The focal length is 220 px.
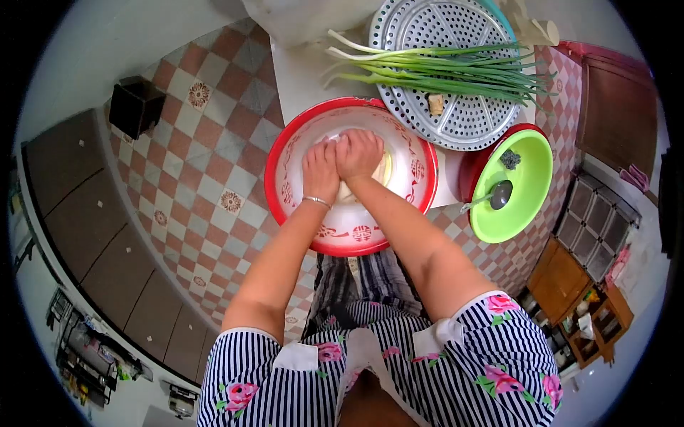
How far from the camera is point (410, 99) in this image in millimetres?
331

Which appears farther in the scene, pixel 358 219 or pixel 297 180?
pixel 358 219

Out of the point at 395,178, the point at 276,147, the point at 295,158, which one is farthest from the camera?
the point at 395,178

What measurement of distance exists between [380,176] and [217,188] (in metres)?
0.930

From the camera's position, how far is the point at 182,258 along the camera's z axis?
3.968ft

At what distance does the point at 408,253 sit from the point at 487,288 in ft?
0.451

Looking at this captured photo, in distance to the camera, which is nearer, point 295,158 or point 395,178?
point 295,158

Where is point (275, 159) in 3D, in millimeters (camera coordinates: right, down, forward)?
(-126, -79, 391)

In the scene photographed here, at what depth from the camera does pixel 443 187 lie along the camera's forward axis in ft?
1.904

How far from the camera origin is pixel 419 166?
0.465 metres

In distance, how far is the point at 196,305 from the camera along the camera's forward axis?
139.4 cm

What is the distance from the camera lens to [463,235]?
136.2cm

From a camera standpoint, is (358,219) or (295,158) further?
(358,219)

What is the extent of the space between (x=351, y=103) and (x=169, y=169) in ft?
3.827

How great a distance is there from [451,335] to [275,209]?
0.383 metres

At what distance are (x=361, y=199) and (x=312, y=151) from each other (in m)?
0.144

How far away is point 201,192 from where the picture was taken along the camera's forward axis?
3.372ft

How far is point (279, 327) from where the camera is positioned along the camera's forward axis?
27.9 centimetres

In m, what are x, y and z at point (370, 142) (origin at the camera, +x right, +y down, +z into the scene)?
(0.056, -0.119, 0.422)

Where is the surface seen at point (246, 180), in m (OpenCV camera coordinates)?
(-0.491, -0.108, 1.035)

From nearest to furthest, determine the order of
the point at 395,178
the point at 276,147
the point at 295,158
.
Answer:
the point at 276,147 < the point at 295,158 < the point at 395,178

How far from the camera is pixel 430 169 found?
0.433 m

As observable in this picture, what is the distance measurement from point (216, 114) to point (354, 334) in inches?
41.33
